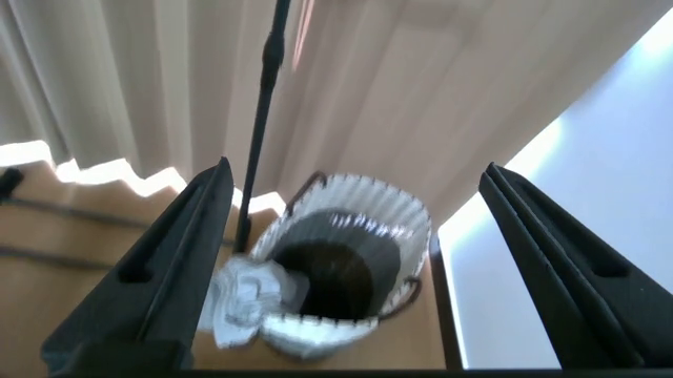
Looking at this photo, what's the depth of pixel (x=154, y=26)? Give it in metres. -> Around 0.750 metres.
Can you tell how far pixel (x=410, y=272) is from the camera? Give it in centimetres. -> Around 83.8 centimetres.
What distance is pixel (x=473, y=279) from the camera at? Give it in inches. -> Around 43.0 inches.
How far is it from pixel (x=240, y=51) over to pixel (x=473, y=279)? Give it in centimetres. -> Around 95.4 centimetres.
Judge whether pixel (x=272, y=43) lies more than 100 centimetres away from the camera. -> Nope.
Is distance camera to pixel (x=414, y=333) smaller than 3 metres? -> Yep.
